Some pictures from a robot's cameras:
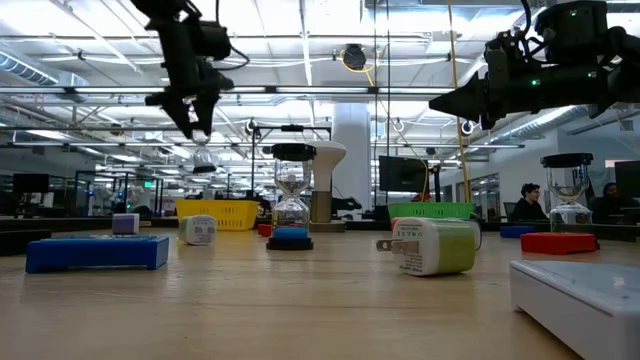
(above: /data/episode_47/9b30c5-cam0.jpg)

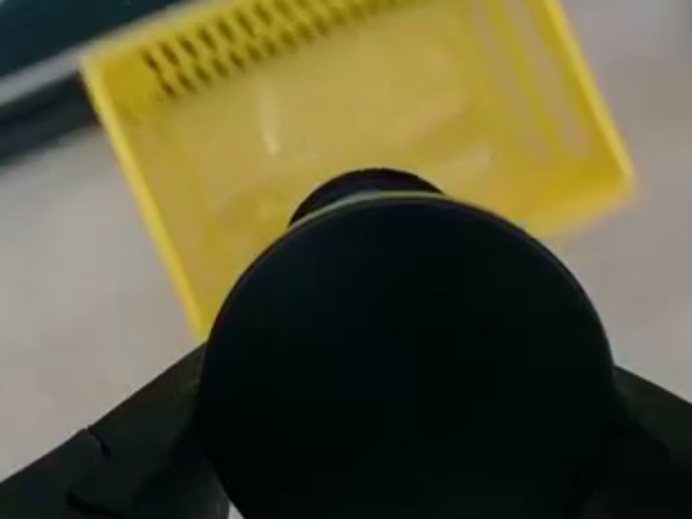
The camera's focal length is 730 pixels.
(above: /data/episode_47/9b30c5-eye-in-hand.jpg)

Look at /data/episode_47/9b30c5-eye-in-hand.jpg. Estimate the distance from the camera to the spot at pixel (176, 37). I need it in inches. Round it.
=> around 9 inches
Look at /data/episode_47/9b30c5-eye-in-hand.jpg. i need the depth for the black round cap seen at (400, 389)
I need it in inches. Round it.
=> around 3 inches
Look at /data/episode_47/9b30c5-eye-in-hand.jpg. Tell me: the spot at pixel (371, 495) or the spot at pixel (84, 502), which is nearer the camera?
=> the spot at pixel (84, 502)
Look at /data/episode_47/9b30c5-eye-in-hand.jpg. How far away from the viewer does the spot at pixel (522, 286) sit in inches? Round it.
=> around 3 inches
